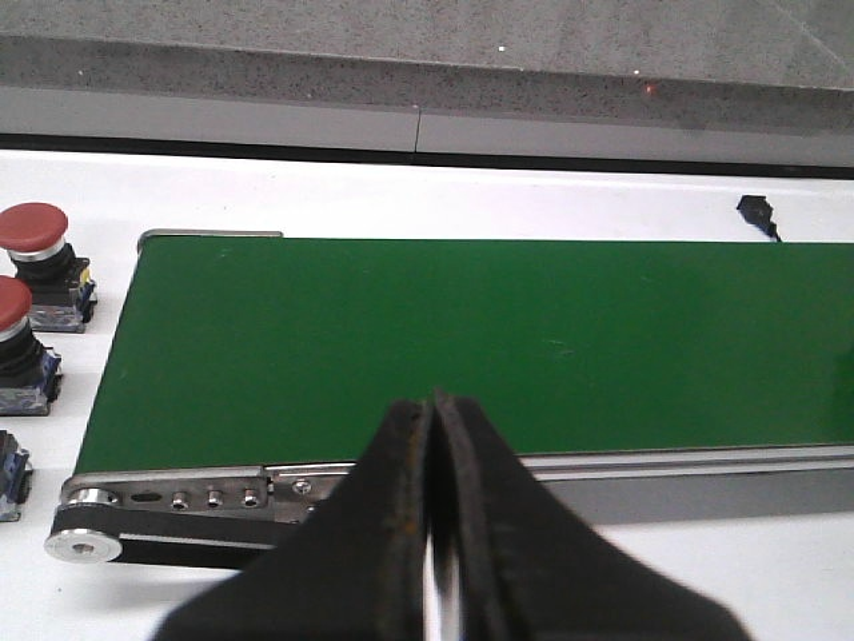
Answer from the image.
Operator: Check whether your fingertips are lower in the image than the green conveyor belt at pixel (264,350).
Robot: yes
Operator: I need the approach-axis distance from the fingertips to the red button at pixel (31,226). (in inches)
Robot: 10.1
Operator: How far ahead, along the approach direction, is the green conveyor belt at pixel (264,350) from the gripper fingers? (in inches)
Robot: 7.9
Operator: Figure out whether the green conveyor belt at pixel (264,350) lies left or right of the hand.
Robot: left
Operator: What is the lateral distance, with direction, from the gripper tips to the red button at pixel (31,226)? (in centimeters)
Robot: 21.1 left
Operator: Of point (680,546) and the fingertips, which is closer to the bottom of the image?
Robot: point (680,546)
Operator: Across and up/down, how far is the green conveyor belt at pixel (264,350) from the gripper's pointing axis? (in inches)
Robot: 3.1 left, 2.7 down
